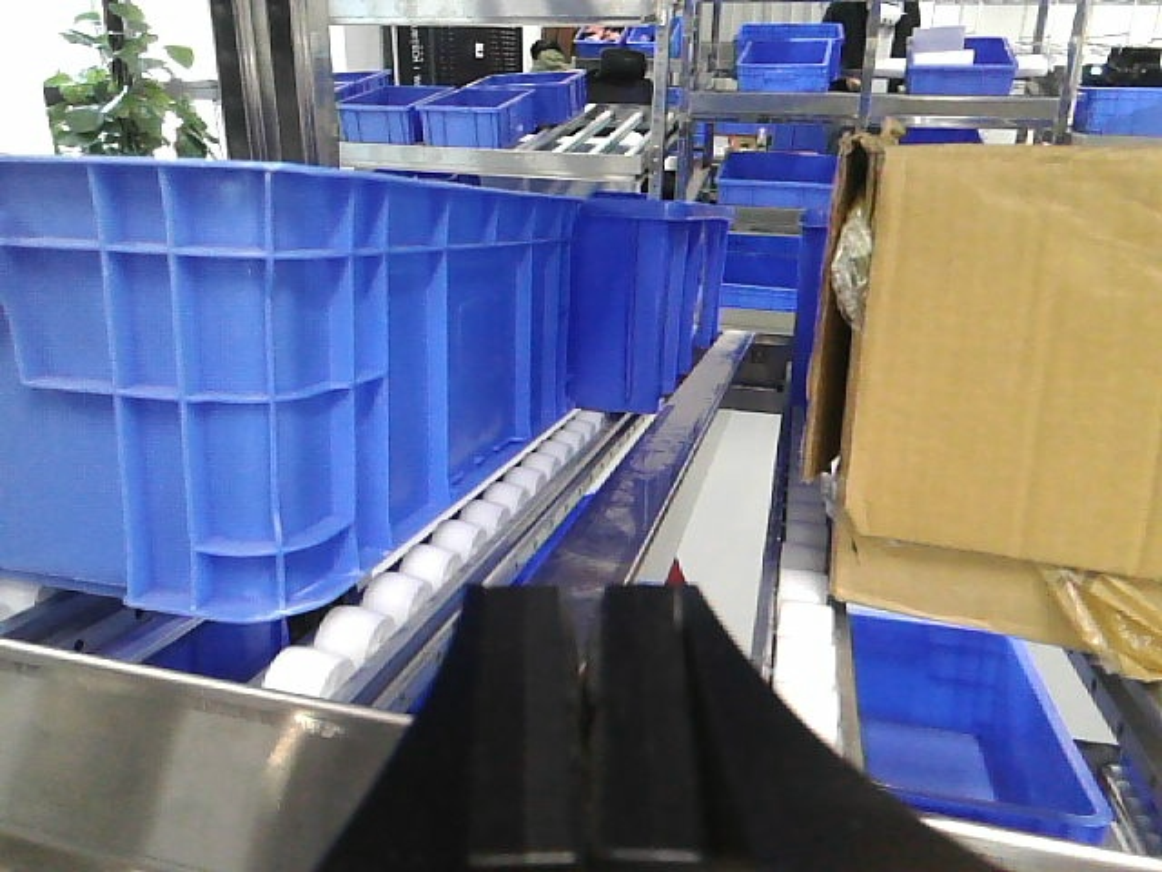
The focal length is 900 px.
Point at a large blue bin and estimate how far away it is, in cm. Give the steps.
Pixel: (273, 364)
Endpoints: (273, 618), (290, 166)
Size in pixels = √((290 - 273)² + (618 - 166)²) = 452 px
Actual size ≈ 17.9 cm
Distance from the camera = focal length × actual size / size in pixels = 900 × 17.9 / 452 = 35.6 cm
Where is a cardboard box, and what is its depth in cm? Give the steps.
Pixel: (999, 344)
Endpoints: (982, 146), (982, 627)
Size in pixels = 627 - 146 = 481 px
Actual size ≈ 21.4 cm
Distance from the camera = focal length × actual size / size in pixels = 900 × 21.4 / 481 = 40.0 cm
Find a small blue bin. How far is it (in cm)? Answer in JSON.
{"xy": [961, 718], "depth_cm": 127.6}
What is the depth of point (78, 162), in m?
0.330
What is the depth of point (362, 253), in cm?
38.7
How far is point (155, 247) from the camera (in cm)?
33.7
